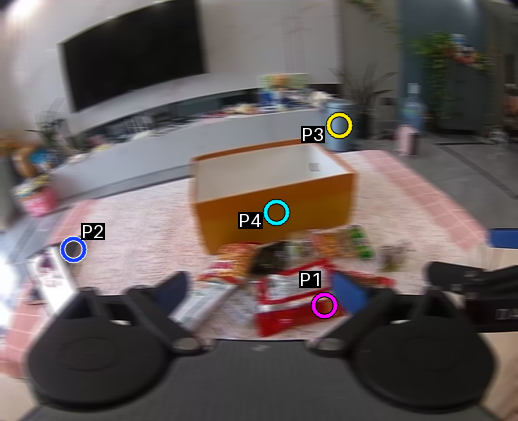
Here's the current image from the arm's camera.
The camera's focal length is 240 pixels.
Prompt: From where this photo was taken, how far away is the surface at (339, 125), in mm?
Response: The surface at (339, 125) is at a depth of 1657 mm.

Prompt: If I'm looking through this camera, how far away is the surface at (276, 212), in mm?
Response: The camera sees the surface at (276, 212) at a depth of 414 mm.

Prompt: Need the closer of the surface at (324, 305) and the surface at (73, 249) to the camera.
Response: The nearer to the camera, of the surface at (324, 305) and the surface at (73, 249), is the surface at (324, 305).

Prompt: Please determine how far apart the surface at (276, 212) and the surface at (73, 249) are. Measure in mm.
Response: The distance of the surface at (276, 212) from the surface at (73, 249) is about 497 mm.

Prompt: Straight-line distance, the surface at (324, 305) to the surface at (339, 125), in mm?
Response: The distance from the surface at (324, 305) to the surface at (339, 125) is 1653 mm.

